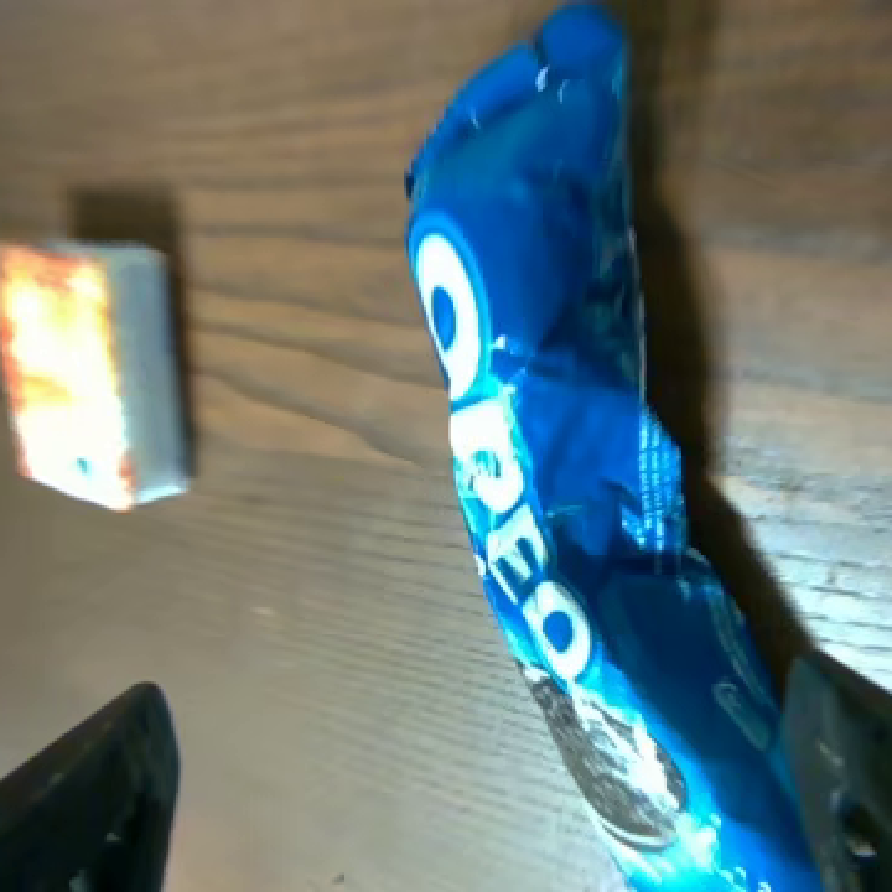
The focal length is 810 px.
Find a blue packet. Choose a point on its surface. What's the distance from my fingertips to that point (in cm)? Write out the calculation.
Where the fingertips would meet: at (454, 738), depth ≈ 9.5 cm
Blue packet: at (620, 618), depth ≈ 14.7 cm
Forward = object depth - fingertip depth = 14.7 - 9.5 = 5.2 cm
Right of the fingertips ≈ 3.0 cm
Down from the fingertips ≈ -0.3 cm
Straight-line distance = √(forward² + right² + down²) = √(5.2² + 3.0² + (-0.3)²) = 6.0 cm
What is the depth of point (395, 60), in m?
0.185
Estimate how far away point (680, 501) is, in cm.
15.5
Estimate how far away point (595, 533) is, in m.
0.149
